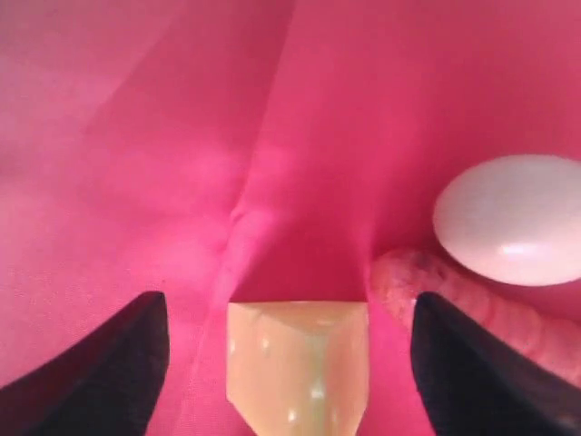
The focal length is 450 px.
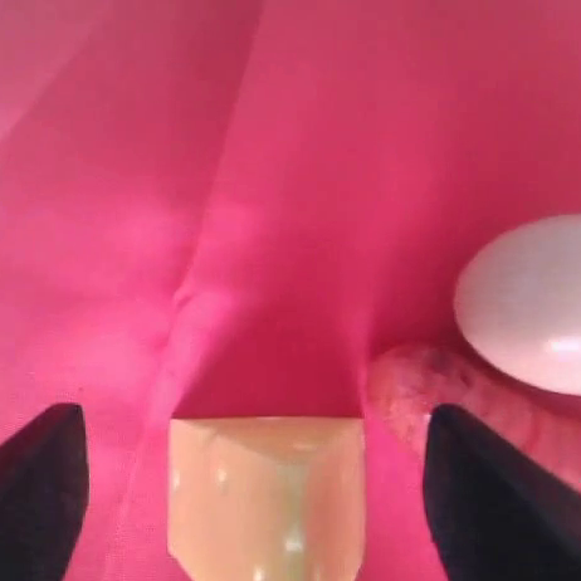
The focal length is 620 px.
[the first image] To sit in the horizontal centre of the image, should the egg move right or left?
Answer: left
